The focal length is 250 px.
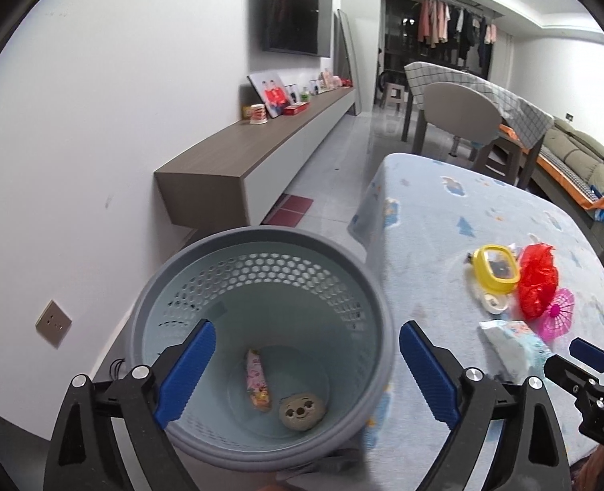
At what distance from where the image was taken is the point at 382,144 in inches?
76.72

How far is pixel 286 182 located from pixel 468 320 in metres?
0.80

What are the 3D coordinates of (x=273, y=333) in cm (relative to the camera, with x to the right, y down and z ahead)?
(-5.1, 15.2, 41.0)

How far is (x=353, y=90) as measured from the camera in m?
2.25

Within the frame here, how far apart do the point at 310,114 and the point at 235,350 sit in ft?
3.58

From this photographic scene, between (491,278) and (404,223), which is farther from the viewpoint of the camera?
(404,223)

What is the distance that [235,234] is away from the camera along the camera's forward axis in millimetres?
297

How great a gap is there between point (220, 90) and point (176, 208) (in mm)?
519

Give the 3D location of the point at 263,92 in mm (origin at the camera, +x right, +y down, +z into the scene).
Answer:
(-182, -702, 967)

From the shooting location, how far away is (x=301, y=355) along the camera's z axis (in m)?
0.41

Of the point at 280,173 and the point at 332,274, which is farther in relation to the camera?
the point at 280,173

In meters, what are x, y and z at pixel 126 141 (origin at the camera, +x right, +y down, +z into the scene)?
(-0.474, -0.285, 0.497)

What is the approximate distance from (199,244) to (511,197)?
691 millimetres

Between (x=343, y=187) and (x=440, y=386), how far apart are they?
4.277ft

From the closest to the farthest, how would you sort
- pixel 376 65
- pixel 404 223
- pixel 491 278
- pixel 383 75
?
pixel 491 278 → pixel 404 223 → pixel 376 65 → pixel 383 75

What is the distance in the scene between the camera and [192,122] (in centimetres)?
73.0

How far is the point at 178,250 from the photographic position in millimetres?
820

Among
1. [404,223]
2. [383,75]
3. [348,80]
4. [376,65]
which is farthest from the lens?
[383,75]

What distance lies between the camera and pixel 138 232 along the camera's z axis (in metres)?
0.62

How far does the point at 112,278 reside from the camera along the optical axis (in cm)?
53.9

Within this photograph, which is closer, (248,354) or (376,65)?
(248,354)

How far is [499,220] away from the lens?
14.51 inches

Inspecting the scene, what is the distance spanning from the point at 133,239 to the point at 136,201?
11.1 centimetres
